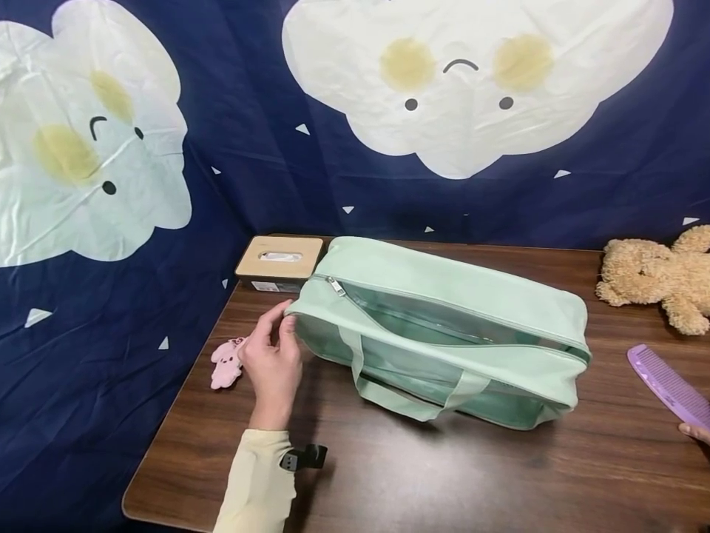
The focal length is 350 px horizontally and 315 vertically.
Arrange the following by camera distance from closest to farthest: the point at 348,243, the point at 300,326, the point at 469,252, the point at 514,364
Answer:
the point at 514,364, the point at 348,243, the point at 300,326, the point at 469,252

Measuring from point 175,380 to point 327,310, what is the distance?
0.40 meters

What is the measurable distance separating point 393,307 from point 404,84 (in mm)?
403

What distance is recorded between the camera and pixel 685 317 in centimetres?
52.1

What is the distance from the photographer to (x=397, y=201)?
0.68 metres

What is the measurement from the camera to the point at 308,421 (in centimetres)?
56.7

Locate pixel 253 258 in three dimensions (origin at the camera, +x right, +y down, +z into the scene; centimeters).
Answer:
(-20.7, -1.8, 73.8)

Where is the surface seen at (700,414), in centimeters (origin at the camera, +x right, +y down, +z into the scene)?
(51.2, 24.4, 46.7)

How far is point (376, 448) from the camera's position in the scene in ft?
1.72

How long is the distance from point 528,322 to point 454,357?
0.10m

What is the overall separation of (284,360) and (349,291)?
0.27m

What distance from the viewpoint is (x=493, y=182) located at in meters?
0.59

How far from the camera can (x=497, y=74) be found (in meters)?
0.44

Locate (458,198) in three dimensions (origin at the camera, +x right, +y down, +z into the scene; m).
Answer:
(0.195, -0.142, 0.640)

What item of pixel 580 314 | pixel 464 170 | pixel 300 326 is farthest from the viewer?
pixel 464 170

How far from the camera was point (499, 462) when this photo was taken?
0.48 m

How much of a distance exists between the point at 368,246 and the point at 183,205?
36.2 centimetres

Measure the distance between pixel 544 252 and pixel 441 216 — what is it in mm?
248

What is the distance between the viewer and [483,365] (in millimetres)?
335

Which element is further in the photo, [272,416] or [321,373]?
[321,373]

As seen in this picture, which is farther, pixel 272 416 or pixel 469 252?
pixel 469 252

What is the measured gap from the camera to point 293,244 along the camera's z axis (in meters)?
0.76

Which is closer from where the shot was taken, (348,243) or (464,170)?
(348,243)
